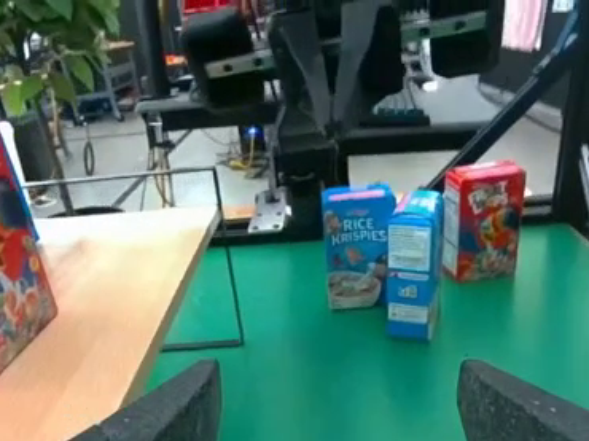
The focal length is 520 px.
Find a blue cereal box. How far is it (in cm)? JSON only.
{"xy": [355, 206], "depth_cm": 50.3}
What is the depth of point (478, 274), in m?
0.582
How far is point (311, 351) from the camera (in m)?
0.496
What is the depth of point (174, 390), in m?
0.088
